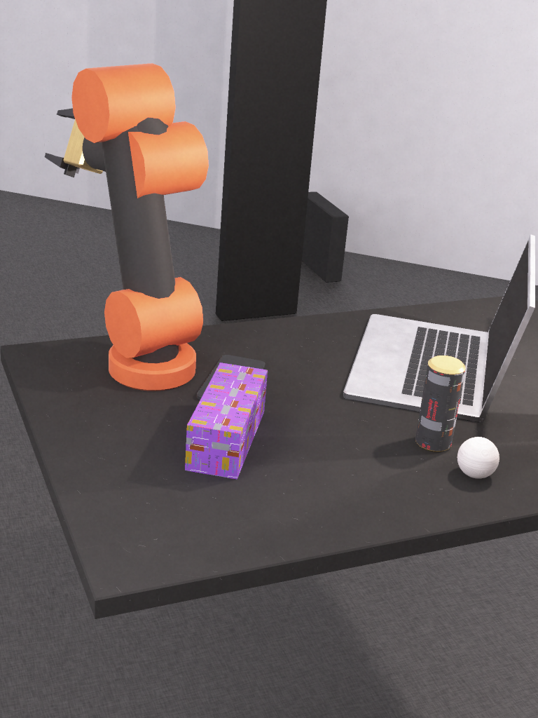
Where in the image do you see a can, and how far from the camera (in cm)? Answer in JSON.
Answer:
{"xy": [440, 403], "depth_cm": 145.2}

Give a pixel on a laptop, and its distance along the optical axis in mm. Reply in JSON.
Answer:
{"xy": [414, 342], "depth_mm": 1789}

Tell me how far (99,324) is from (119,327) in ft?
6.18

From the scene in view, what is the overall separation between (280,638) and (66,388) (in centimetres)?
85.5

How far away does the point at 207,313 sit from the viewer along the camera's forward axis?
140.74 inches

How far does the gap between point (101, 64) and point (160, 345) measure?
114.99 inches

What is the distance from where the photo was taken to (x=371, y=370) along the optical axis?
5.521ft

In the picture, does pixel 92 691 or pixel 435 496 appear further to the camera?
pixel 92 691

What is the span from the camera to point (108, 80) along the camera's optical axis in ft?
4.79

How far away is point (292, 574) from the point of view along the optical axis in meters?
1.25

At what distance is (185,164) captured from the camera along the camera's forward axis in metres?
1.53

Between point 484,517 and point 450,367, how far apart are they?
21.4 centimetres

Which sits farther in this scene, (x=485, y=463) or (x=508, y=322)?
(x=508, y=322)

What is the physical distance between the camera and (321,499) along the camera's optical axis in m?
1.36

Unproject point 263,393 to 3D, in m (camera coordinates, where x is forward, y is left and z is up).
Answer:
(1.512, 0.009, -0.050)

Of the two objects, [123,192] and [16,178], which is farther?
[16,178]

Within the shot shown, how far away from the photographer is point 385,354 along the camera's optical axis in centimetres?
174.0

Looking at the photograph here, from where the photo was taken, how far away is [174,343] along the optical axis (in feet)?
5.25

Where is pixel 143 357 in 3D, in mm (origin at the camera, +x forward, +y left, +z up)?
(1594, 194, 2)
